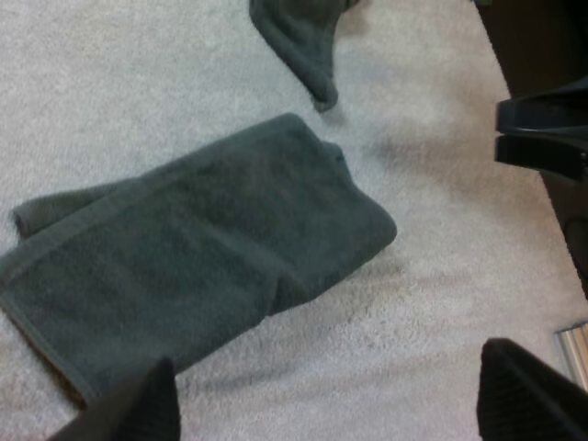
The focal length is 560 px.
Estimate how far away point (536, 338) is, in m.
0.554
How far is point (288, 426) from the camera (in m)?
0.386
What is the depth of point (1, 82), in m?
0.379
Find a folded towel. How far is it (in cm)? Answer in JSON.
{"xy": [193, 265], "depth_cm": 39.3}
